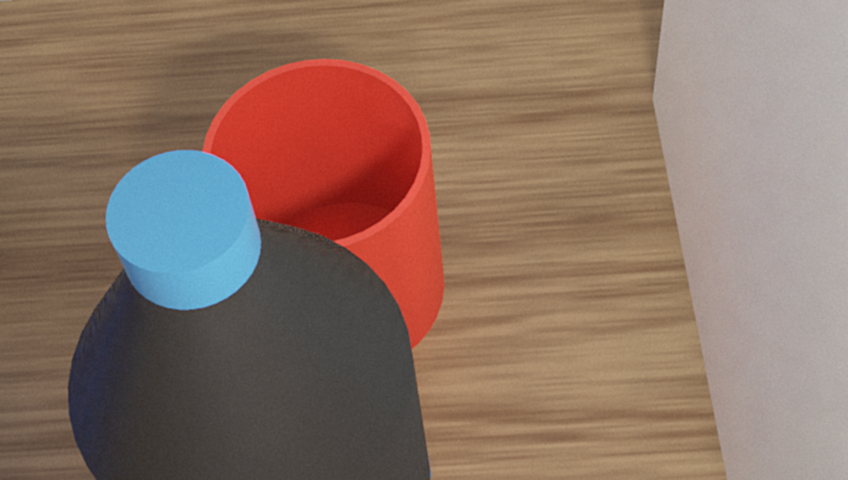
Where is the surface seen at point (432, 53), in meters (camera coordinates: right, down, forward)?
(0.004, -0.089, 0.719)

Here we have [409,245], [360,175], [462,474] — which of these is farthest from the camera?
[360,175]

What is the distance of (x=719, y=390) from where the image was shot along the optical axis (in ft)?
1.966

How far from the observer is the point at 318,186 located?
66.0 centimetres

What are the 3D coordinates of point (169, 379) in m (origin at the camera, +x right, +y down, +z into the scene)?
(-0.057, 0.031, 0.336)

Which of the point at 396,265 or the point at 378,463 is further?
the point at 396,265

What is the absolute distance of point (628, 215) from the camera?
2.189ft

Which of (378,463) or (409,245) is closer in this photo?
(378,463)

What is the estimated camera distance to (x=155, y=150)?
0.700 metres

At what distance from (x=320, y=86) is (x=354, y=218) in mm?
89

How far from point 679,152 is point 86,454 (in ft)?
1.120

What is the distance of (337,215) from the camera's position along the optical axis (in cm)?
67.2

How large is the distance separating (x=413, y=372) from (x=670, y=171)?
31.4 cm

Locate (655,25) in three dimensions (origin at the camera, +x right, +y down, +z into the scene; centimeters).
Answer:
(11.1, -10.3, 71.9)

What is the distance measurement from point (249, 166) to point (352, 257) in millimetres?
237

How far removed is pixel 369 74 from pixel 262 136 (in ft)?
0.186

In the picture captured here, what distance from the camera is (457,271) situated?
0.658 metres

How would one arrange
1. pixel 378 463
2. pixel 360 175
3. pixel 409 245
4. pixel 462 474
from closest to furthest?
pixel 378 463 → pixel 409 245 → pixel 462 474 → pixel 360 175

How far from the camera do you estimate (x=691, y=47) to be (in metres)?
0.584

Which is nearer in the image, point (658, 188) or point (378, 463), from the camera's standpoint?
point (378, 463)

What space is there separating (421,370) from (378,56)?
168 millimetres

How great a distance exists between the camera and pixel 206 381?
334mm

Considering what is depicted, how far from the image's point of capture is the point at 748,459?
0.553 m
